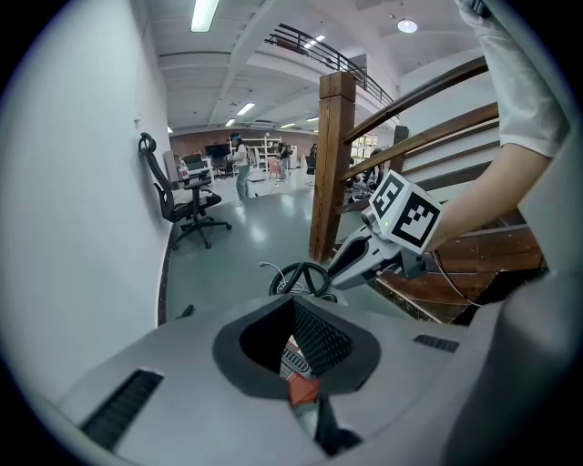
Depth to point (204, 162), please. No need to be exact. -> 13 feet
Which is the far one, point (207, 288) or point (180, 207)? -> Point (180, 207)
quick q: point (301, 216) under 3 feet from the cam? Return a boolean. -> False
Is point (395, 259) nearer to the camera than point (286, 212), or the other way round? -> Point (395, 259)
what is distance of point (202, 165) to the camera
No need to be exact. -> 13 feet
